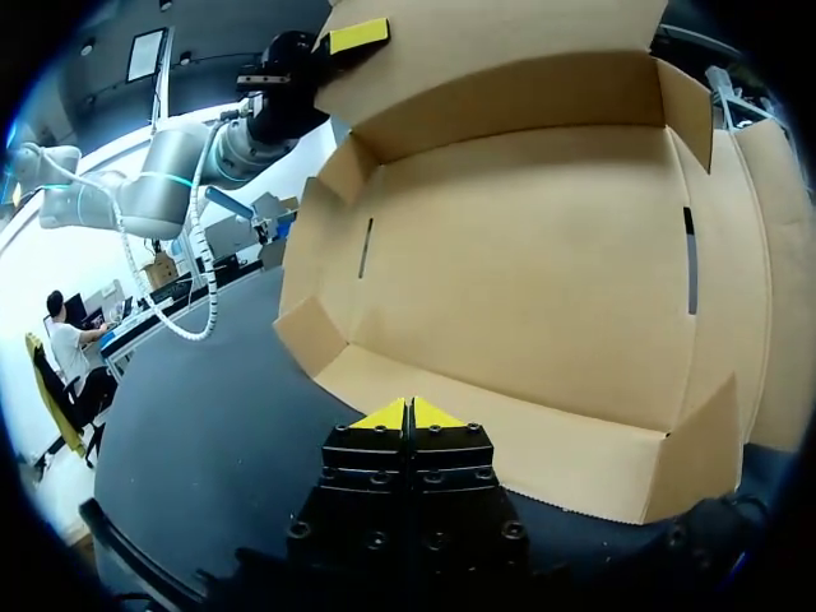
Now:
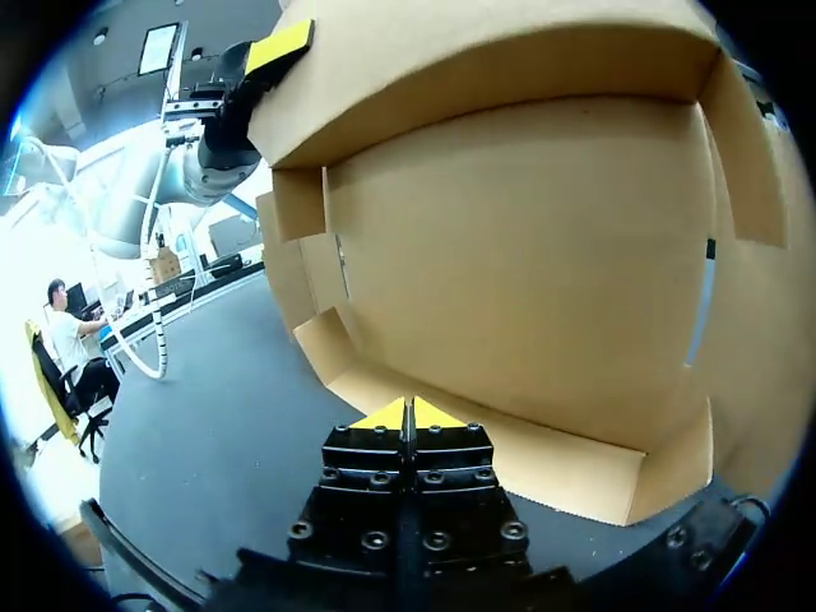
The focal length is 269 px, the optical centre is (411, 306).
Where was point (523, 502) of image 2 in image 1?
[525, 501]
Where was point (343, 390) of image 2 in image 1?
[332, 383]
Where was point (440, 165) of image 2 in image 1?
moved
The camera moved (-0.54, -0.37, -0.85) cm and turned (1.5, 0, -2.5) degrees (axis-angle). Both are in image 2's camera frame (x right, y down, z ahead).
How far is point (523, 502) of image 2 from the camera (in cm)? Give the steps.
Same point in image 1: (525, 501)
Lens distortion: too large to triangulate
Depth by eye ~ 7.6 cm
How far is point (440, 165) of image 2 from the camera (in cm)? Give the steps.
Same point in image 1: it moved, so can't triangulate
Depth by eye ~ 10.0 cm
